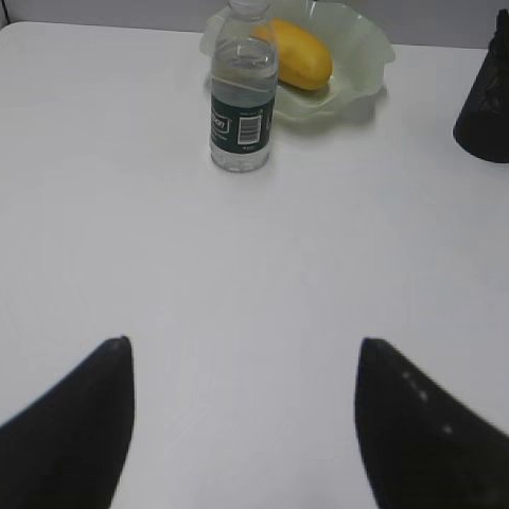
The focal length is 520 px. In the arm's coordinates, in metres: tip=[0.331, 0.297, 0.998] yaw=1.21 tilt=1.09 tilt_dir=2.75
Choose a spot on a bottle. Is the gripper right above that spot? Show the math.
Bottle: at (245, 63)
Spot straight below the gripper: below the image
Error right in the image ≈ 0.012 m
Error up in the image ≈ 0.322 m
Image right, in the arm's axes = (cos(yaw), sin(yaw)) = (cos(1.21), sin(1.21)) = (0.353, 0.936)
Image up, in the arm's axes = (-sin(yaw), cos(yaw)) = (-0.936, 0.353)
Move = error right * image right + error up * image up = 0.012 * (0.353, 0.936) + 0.322 * (-0.936, 0.353) = (-0.297, 0.125) m
Goal = tip + move = (0.331, 0.297) + (-0.297, 0.125) = (0.034, 0.422) m
Length of the move = sqrt((-0.297)^2 + 0.125^2) = 0.322 m
Lined up (within 0.02 m)? 0.322 >= 0.02, so no
